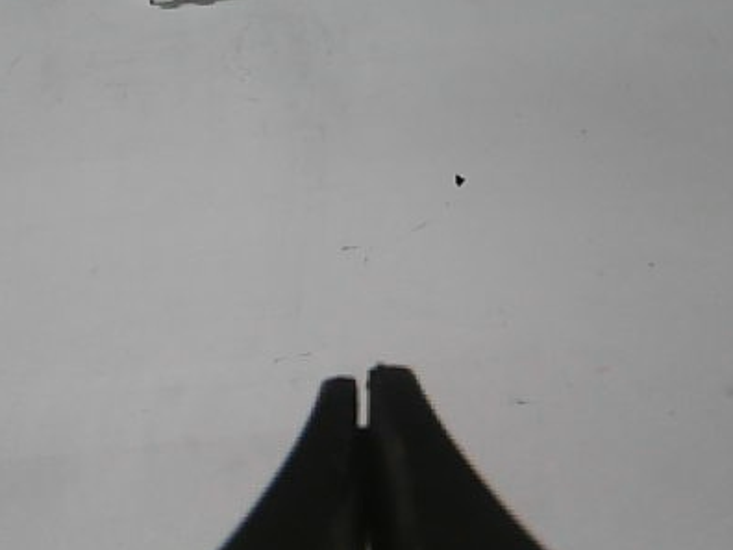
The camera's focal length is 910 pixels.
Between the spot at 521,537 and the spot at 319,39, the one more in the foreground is the spot at 521,537.
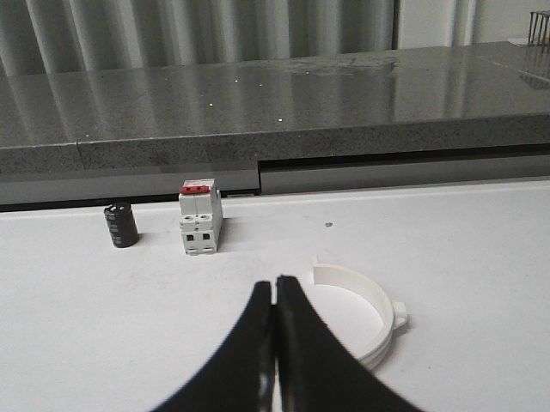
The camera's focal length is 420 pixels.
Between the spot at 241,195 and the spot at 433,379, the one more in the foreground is the spot at 433,379.
